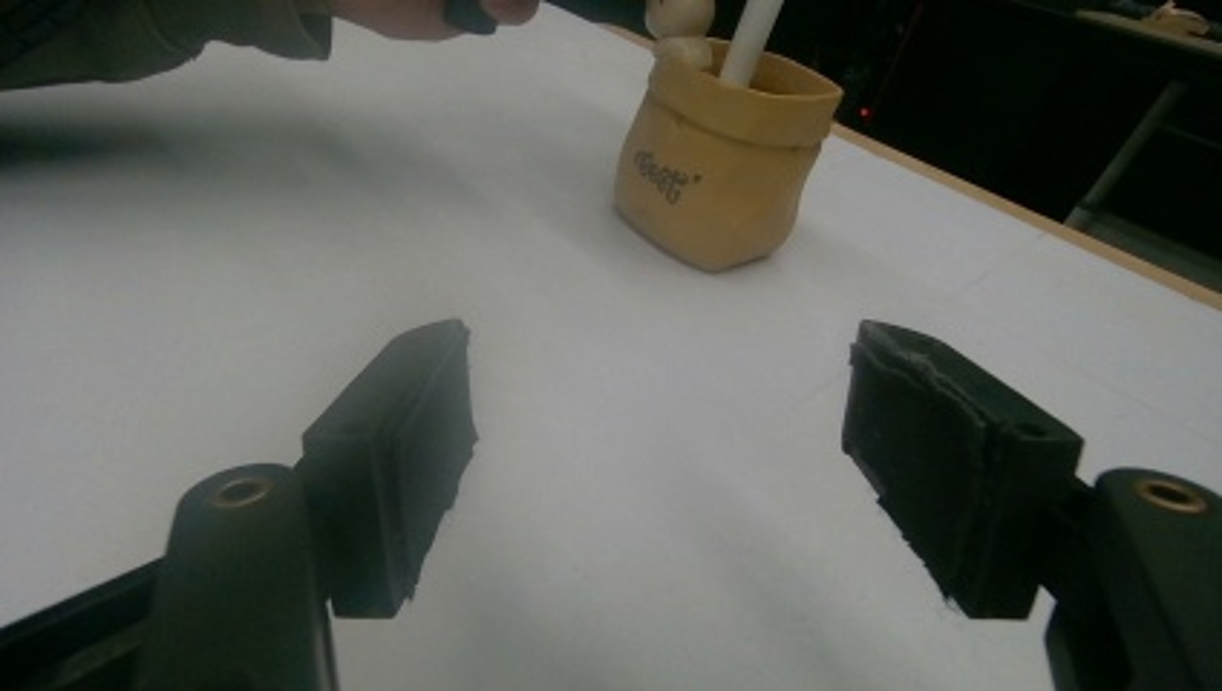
Find the true width of the small tan sack-shaped holder.
Answer: 3.0 inches.
Along the viewing direction, how far away is the small tan sack-shaped holder?
Answer: 9.4 inches.
